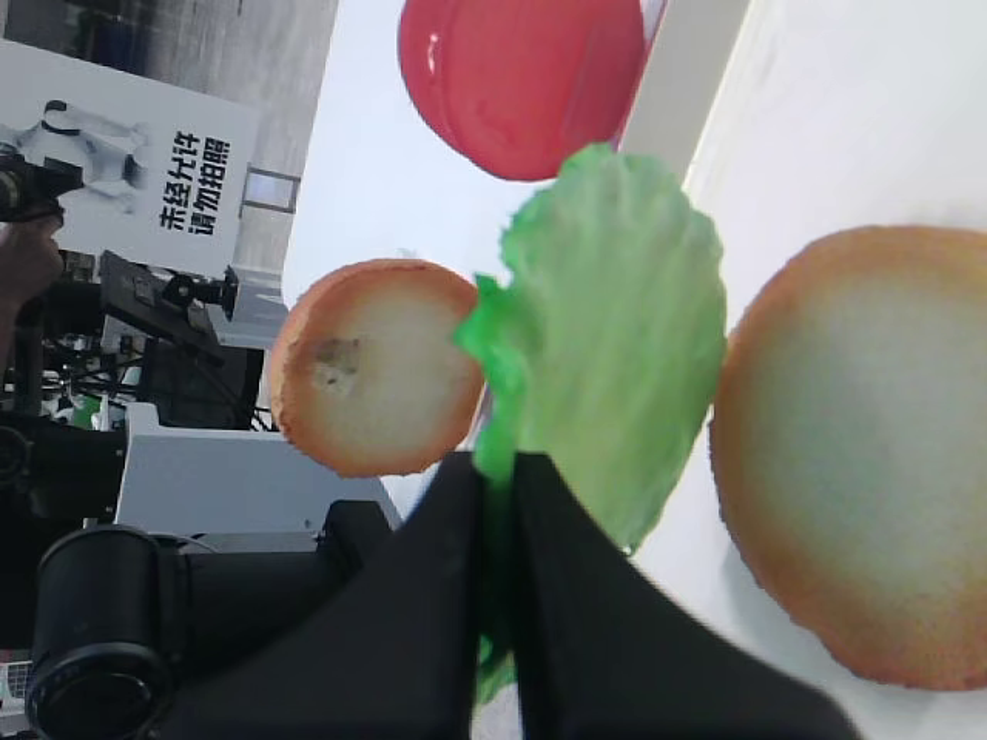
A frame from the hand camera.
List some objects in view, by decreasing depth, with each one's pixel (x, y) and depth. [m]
1. white sign: [161, 167], 2.582 m
2. bread bun: [367, 375], 0.300 m
3. red plate: [517, 87], 0.244 m
4. bread bun: [848, 426], 0.172 m

